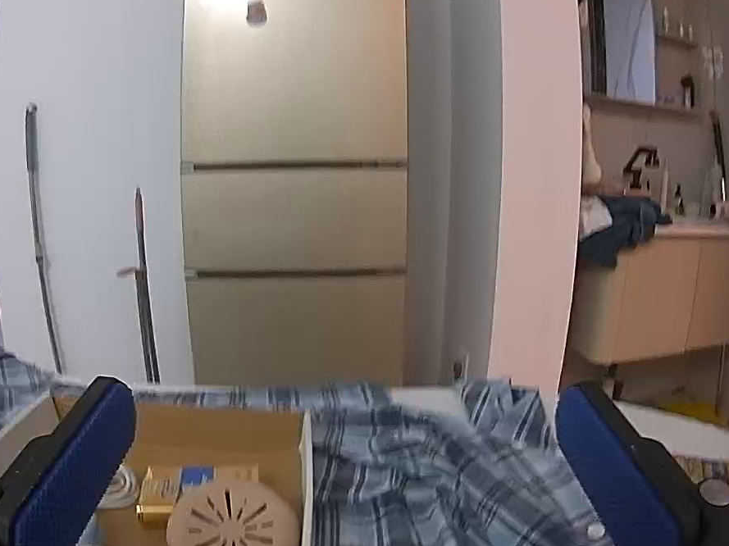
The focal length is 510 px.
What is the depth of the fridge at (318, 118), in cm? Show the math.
Physical span ≈ 51.8 cm
Edges: (180, 118), (407, 118)
Span in pixels = 407 − 180 = 227 px
Depth = focal length × physical span ÷ span in pixels = 510 × 51.8 ÷ 227 = 116.4 cm
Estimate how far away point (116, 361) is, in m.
1.69
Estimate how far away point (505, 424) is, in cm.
40.4
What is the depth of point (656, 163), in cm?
148.6
